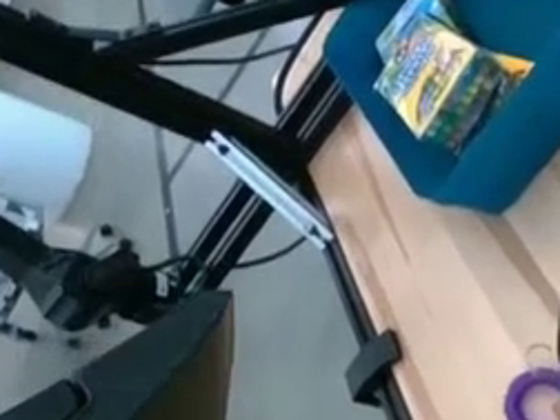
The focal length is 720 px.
- lens-to-point (150, 32) distance (mm): 623
- point (276, 310) distance from viewpoint (mm): 2408
- point (67, 1) depth estimate (mm): 4852
- point (536, 403) depth from viewpoint (mm): 418
- farthest of point (30, 341) and point (438, 65): point (30, 341)
- point (410, 54) depth from viewpoint (mm): 535
- point (410, 54) distance from point (276, 310) (mm): 1928
